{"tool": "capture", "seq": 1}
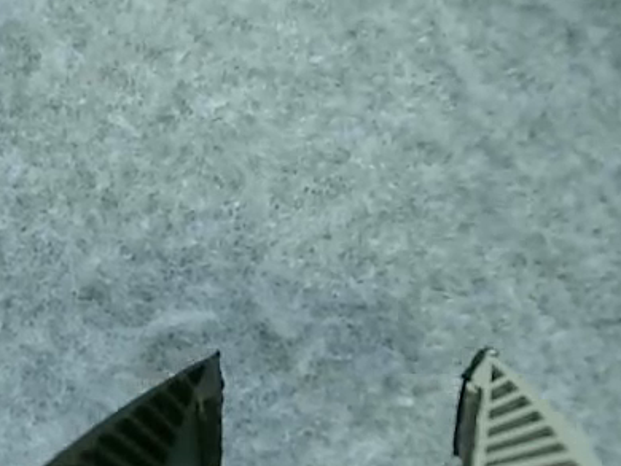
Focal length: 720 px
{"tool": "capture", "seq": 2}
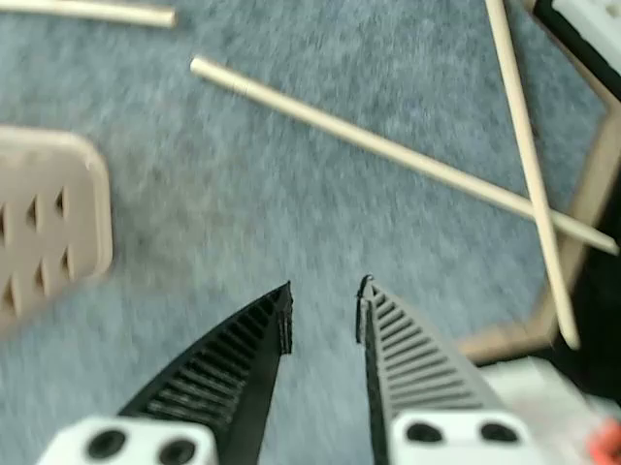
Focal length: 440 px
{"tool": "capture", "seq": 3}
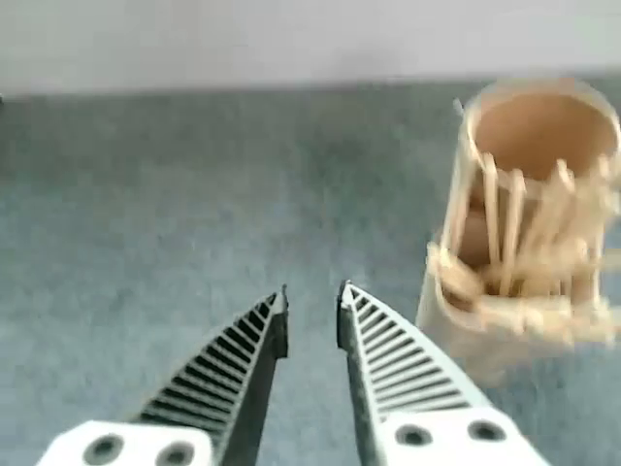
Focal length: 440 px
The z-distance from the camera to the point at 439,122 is 18.8 in.
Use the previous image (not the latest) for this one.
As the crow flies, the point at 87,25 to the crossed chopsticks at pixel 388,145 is 5.7 in.
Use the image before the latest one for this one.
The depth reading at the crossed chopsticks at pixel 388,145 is 7.4 in.
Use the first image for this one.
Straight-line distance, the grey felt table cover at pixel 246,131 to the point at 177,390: 2.3 in.
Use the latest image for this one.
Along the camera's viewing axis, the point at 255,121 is 20.1 in out.
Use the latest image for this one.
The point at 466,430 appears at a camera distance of 3.0 in.
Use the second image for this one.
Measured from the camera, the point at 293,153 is 7.7 in away.
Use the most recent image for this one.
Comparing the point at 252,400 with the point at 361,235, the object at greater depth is the point at 361,235.
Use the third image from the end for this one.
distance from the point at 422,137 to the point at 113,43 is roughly 2.7 in
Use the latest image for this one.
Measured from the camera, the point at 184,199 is 18.2 in away.
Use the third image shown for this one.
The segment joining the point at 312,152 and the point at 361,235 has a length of 4.7 in.
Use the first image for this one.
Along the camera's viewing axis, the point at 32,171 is 5.9 in out.
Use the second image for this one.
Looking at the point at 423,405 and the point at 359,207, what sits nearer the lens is the point at 423,405.
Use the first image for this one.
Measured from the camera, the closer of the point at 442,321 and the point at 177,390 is the point at 177,390.
